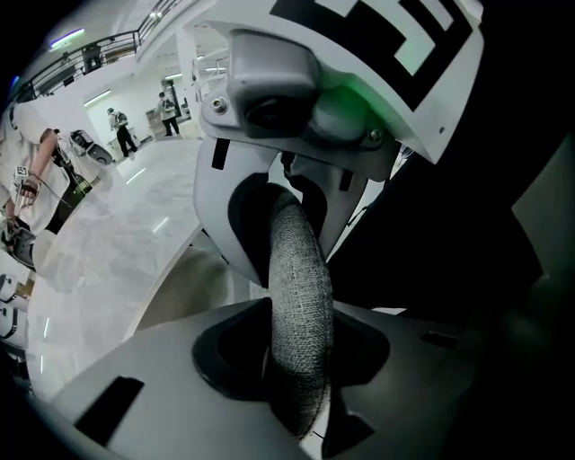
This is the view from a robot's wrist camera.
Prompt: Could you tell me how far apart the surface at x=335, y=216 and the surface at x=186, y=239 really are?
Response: Somewhere around 0.189 m.

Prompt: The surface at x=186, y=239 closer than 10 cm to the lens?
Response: No

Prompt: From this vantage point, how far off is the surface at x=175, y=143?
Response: Approximately 0.334 m.

